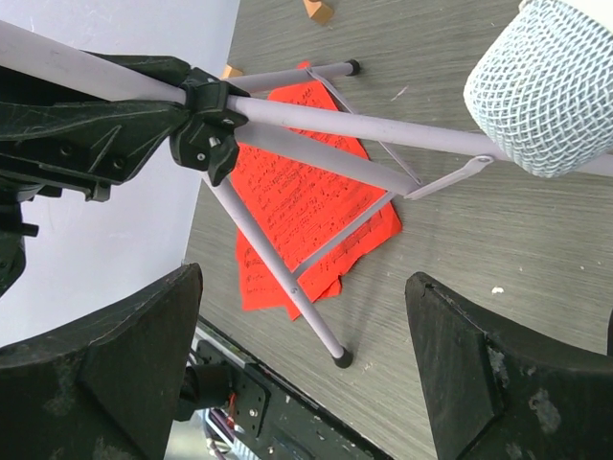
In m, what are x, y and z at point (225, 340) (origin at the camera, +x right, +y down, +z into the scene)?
(-0.128, 0.176, 0.658)

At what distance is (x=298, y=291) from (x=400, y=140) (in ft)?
0.568

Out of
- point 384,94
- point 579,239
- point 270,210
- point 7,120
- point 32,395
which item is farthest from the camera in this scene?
point 270,210

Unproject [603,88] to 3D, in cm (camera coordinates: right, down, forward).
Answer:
(6.8, -3.2, 9.3)

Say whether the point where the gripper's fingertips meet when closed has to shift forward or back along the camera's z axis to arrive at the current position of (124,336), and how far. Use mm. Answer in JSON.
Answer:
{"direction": "back", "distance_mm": 61}

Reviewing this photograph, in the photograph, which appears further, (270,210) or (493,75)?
(270,210)

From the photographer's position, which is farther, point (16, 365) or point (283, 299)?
point (283, 299)

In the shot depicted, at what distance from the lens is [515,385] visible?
71mm

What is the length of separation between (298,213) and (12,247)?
330mm

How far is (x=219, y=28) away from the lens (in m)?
0.837

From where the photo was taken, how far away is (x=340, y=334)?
0.483 metres

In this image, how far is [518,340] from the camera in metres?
0.083

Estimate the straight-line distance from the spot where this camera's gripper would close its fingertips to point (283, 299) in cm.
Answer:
42.4

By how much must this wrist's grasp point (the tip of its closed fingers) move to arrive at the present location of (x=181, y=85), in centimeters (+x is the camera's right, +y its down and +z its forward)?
(-6.8, -9.8, 8.3)

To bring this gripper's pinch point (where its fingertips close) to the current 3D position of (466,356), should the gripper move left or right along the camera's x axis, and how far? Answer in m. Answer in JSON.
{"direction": "right", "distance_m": 0.038}

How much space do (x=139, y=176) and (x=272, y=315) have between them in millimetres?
409

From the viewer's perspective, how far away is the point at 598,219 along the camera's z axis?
0.309 meters

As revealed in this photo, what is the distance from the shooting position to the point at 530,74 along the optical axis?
100 millimetres

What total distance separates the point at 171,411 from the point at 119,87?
0.168 meters

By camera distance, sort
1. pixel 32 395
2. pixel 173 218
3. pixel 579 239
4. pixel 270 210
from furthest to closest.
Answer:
1. pixel 173 218
2. pixel 270 210
3. pixel 579 239
4. pixel 32 395

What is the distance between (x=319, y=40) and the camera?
0.586 m

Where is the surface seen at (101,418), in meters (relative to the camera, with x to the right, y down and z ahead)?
(-0.040, 0.036, 0.080)

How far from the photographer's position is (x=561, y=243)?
12.80 inches

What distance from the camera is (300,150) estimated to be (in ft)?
0.982

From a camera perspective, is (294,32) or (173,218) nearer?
(294,32)

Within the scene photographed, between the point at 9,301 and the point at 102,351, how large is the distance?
0.769m

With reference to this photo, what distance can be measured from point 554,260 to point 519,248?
0.028 metres
